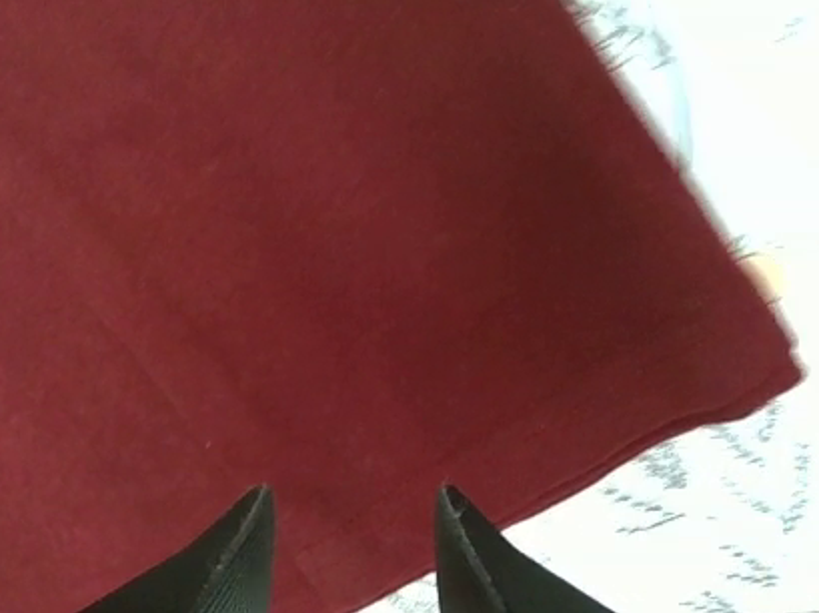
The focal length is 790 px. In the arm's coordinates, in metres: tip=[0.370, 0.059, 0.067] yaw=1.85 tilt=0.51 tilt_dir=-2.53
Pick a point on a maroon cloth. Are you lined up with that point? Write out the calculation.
Maroon cloth: at (125, 217)
Where the gripper would land: (393, 395)
Gap right in the image ≈ -0.068 m
Gap up in the image ≈ 0.042 m
Image right, in the arm's axes = (cos(yaw), sin(yaw)) = (cos(1.85), sin(1.85)) = (-0.276, 0.961)
Image up, in the arm's axes = (-sin(yaw), cos(yaw)) = (-0.961, -0.276)
Move = gap right * image right + gap up * image up = -0.068 * (-0.276, 0.961) + 0.042 * (-0.961, -0.276) = (-0.022, -0.077) m
Target = tip + move = (0.370, 0.059) + (-0.022, -0.077) = (0.348, -0.018) m
Length of the move = sqrt((-0.022)^2 + (-0.077)^2) = 0.080 m
Lined up (within 0.02 m)? 0.080 >= 0.02, so no
